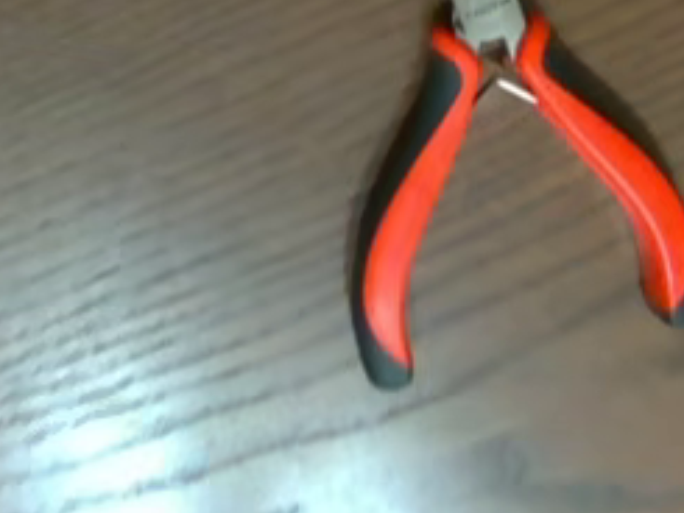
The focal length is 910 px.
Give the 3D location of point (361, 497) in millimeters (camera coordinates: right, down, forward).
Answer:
(4, 60, 235)

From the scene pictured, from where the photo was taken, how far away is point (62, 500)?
0.226 meters

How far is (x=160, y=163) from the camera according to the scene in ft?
0.656

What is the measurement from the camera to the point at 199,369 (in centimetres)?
21.8

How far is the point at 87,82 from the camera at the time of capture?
0.192 meters

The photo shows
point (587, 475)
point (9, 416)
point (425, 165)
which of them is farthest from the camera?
point (587, 475)

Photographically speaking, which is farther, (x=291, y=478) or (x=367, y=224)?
(x=291, y=478)

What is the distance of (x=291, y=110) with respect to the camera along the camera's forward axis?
0.653ft

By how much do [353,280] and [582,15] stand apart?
0.078m

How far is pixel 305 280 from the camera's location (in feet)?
0.700

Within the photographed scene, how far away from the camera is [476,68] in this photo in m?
0.192

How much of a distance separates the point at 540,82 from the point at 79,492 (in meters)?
0.147

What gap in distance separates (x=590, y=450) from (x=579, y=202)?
0.218ft

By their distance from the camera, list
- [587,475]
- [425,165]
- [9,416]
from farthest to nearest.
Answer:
1. [587,475]
2. [9,416]
3. [425,165]

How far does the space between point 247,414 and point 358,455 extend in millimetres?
30

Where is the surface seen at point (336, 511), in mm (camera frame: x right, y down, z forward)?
(-2, 64, 236)

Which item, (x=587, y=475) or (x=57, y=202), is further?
(x=587, y=475)

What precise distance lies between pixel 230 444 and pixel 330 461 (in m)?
0.025

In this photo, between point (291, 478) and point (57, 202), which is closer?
point (57, 202)

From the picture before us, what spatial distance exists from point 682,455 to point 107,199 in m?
0.158

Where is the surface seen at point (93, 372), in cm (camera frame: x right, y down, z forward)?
(-5.9, 2.7, 21.5)

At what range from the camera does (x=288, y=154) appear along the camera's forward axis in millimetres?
203

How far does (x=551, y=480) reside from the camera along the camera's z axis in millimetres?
240
